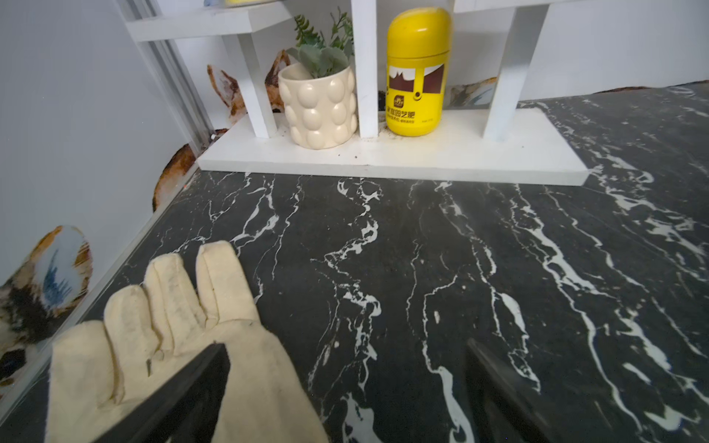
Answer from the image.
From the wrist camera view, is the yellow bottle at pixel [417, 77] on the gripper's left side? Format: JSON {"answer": false}
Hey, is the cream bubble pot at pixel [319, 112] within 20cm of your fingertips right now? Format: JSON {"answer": false}
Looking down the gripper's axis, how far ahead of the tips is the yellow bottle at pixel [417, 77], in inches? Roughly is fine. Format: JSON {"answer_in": 10}
